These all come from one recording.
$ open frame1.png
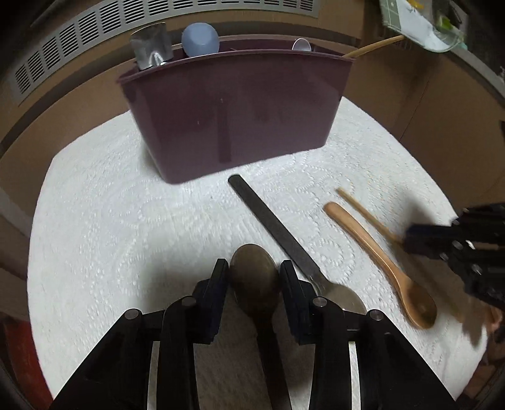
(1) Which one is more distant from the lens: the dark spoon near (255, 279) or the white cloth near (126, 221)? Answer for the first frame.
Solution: The white cloth.
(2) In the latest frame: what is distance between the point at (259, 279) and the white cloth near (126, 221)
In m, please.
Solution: ~0.122 metres.
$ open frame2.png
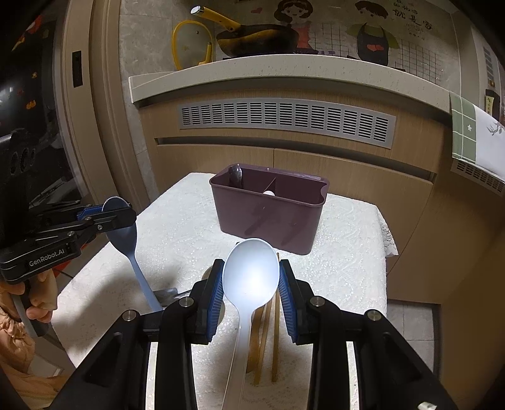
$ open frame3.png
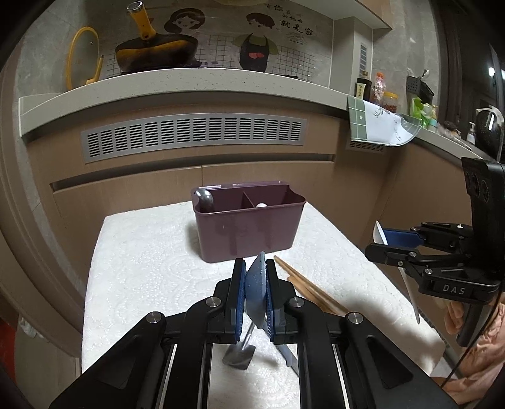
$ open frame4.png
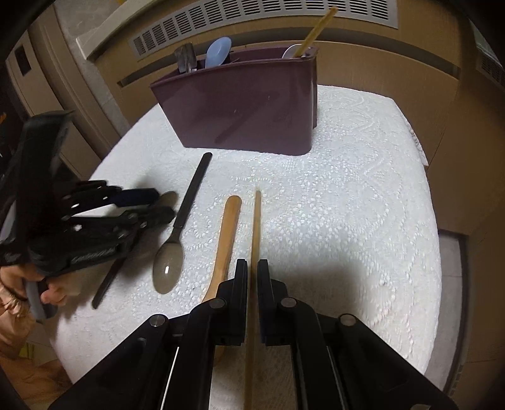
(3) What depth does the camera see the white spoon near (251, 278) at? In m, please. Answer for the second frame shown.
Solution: ~0.108 metres.
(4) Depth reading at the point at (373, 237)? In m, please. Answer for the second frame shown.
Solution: ~0.333 metres.
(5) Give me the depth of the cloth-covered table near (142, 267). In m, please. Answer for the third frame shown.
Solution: ~0.291 metres.
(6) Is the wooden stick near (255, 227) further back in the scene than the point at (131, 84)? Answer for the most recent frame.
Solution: Nope.
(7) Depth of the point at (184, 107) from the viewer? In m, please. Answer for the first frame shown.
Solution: ~0.107 metres.
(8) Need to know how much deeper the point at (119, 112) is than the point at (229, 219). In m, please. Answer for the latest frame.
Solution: ~0.335 metres.
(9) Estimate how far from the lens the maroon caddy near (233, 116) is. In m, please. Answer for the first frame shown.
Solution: ~0.129 metres.
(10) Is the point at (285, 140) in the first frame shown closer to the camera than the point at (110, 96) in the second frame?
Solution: Yep.
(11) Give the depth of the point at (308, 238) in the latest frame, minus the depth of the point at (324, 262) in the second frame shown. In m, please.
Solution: -0.153 metres.
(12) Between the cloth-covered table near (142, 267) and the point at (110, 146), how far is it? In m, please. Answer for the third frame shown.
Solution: ~0.285 metres.
